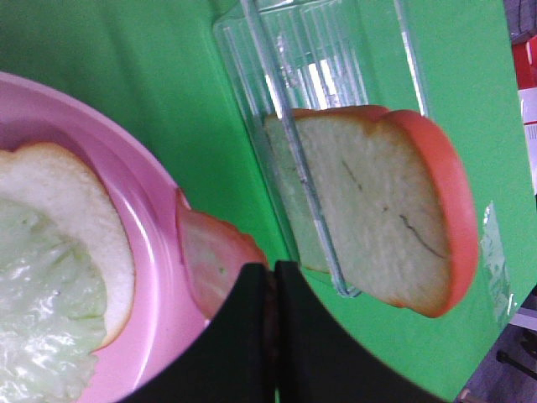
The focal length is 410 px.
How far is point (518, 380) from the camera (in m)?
2.23
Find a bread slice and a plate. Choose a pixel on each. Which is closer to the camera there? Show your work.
Bread slice: pixel (44, 176), depth: about 17.5 cm
Plate: pixel (166, 321), depth: about 21.8 cm
Compare the depths: 17.5 < 21.8
Closer to the camera: bread slice
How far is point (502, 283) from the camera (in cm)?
49.1
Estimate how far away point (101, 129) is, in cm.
18.5
